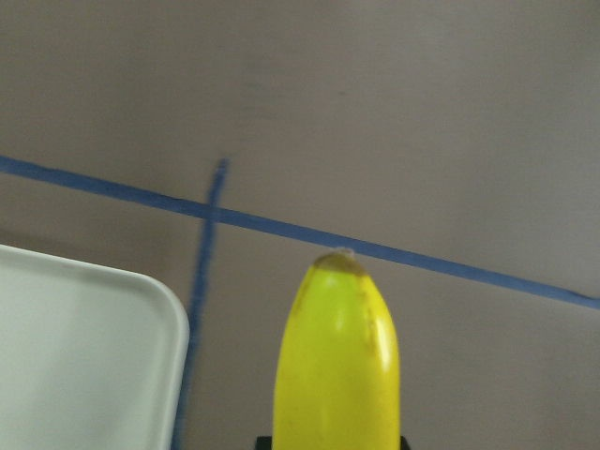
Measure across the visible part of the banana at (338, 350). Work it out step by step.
Real size ≈ 3.5 cm
Edges: (280, 350), (397, 350)
Apparent size = 397 - 280 = 117 px
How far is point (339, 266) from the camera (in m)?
0.133
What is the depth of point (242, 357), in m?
0.233
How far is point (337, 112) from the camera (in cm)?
25.1
